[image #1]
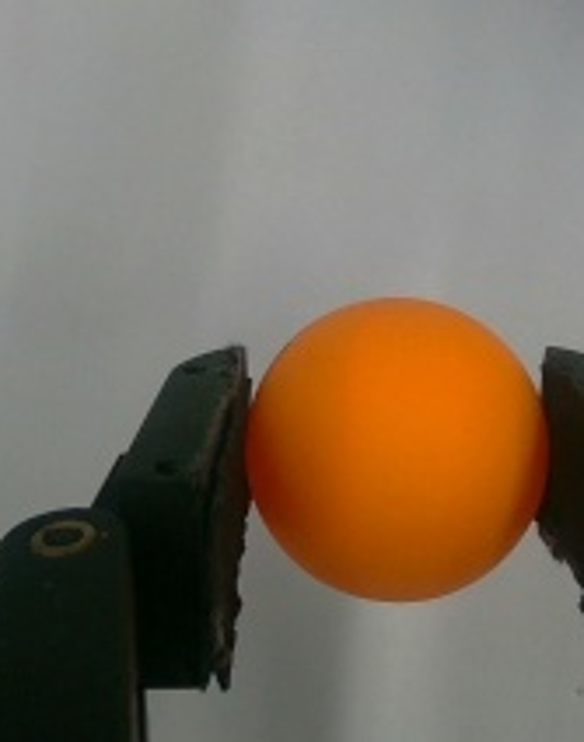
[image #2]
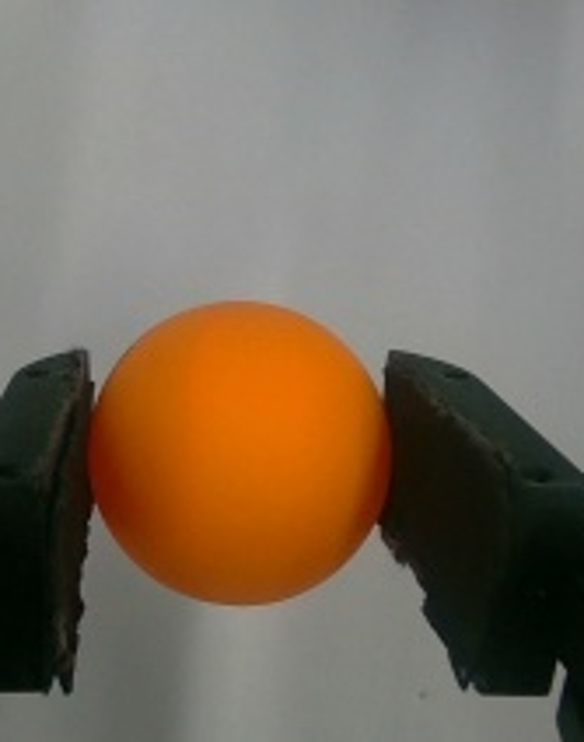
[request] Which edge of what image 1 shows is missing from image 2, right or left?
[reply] Left
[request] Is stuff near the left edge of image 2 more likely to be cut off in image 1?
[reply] No
